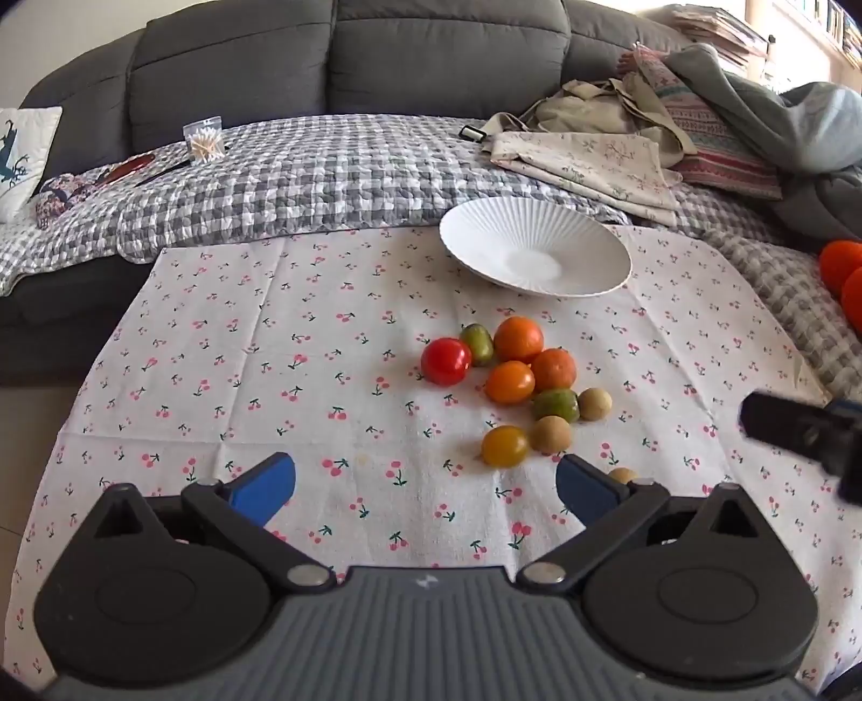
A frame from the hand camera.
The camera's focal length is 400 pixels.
> Please state how far the red tomato at (447, 358) has to travel left/right, up/down and forward/back, in directions relative to the camera, to get to the white ribbed plate at (537, 247). In inches, please. Count right and down and forward as positive.
(5, -5, 6)
> If the robot picked up the red tomato at (447, 358), would it need to carry it left or right to reach the cherry-print cloth at (247, 351)?
left
> Do you think the red tomato at (447, 358) is too wide for the gripper fingers if they open to 0.65in?
yes
